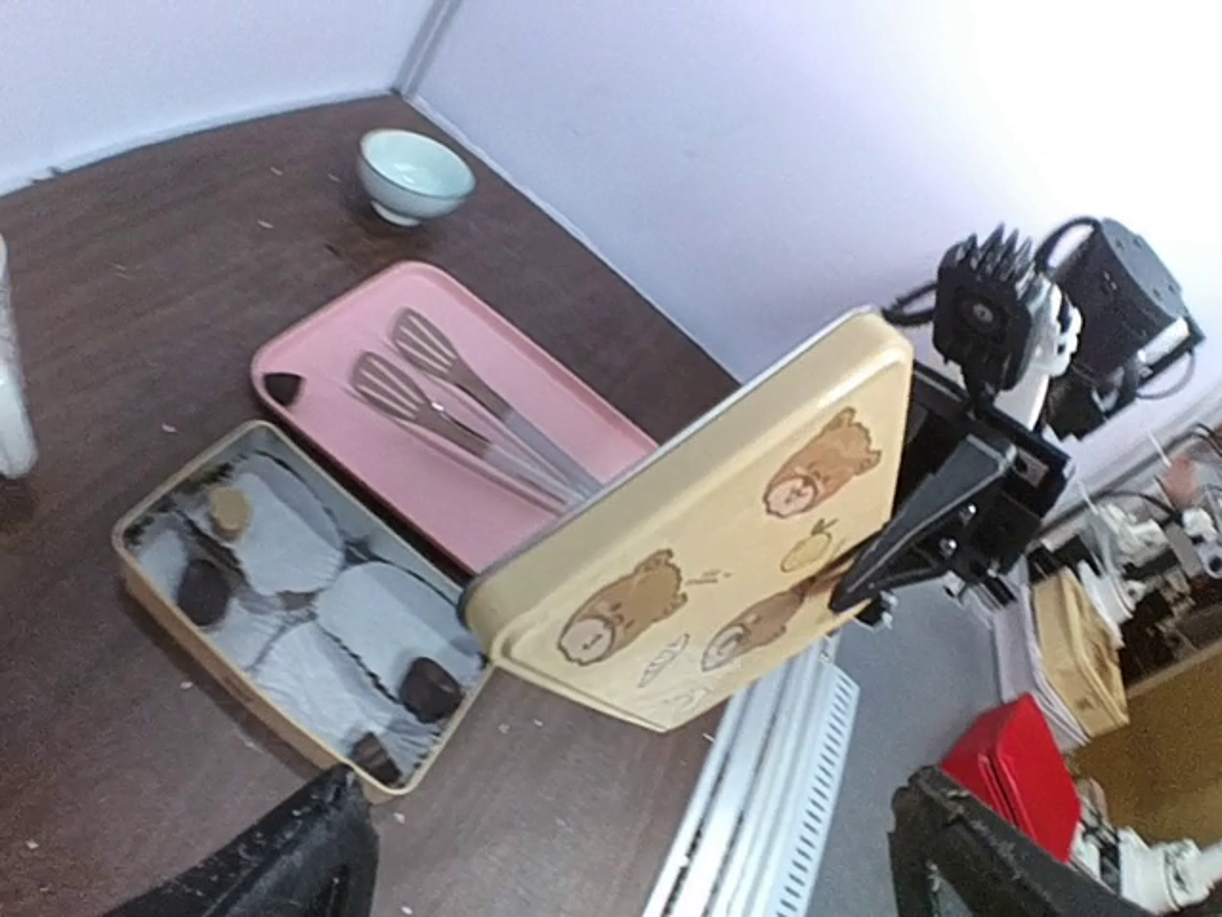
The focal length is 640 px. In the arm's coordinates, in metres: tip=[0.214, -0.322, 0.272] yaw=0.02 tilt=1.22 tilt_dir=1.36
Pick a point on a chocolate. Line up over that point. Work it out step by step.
Chocolate: at (203, 595)
Going straight down, the gripper lands at: (354, 878)
Gap right in the picture ≈ -0.115 m
Gap up in the picture ≈ 0.119 m
Picture right, in the arm's axes = (cos(yaw), sin(yaw)) = (cos(0.02), sin(0.02)) = (1.000, 0.020)
Picture up, in the arm's axes = (-sin(yaw), cos(yaw)) = (-0.020, 1.000)
Move = gap right × picture right + gap up × picture up = -0.115 × (1.000, 0.020) + 0.119 × (-0.020, 1.000) = (-0.117, 0.117) m
New position = tip + move = (0.214, -0.322) + (-0.117, 0.117) = (0.097, -0.205) m
Distance to move = √((-0.117)² + 0.117²) = 0.165 m
Already lined up (within 0.02 m)? 0.165 ≥ 0.02, so no
